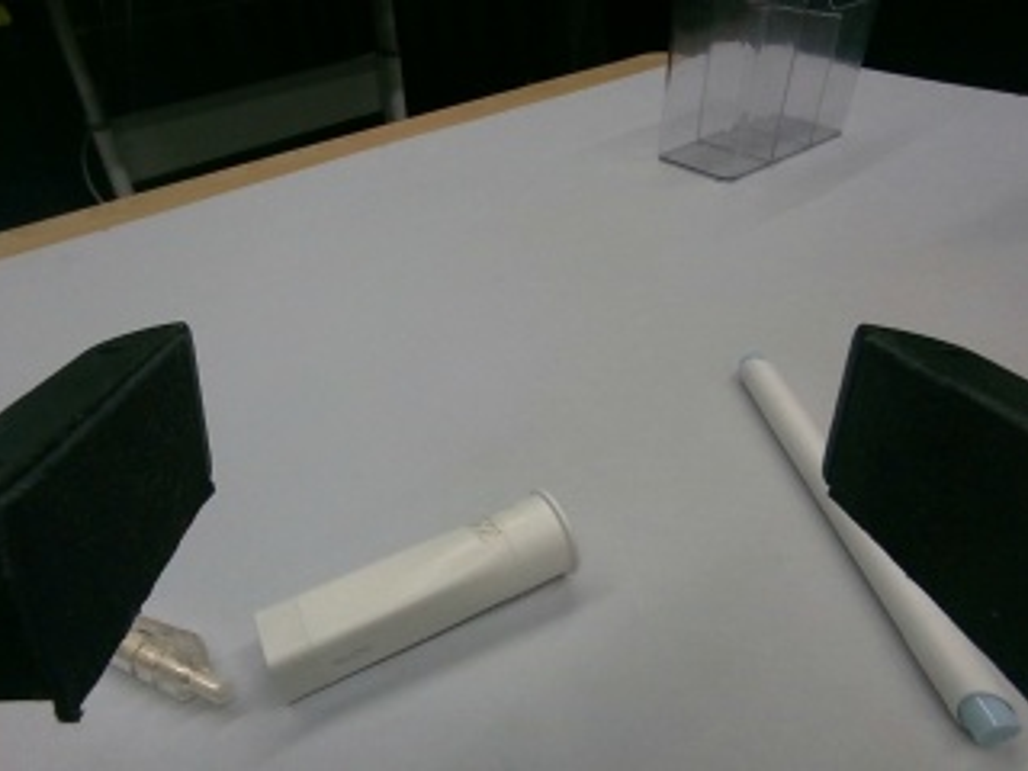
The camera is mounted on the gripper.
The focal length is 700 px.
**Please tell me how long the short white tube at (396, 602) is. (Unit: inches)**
I'd say 3.4in.

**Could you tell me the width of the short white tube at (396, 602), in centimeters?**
The short white tube at (396, 602): about 2.2cm.

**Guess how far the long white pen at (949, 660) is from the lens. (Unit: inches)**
6.8in from the camera.

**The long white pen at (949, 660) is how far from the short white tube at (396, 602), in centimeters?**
Around 14.0cm, point to point.

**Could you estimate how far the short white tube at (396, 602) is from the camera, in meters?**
Roughly 0.185m from the viewpoint.

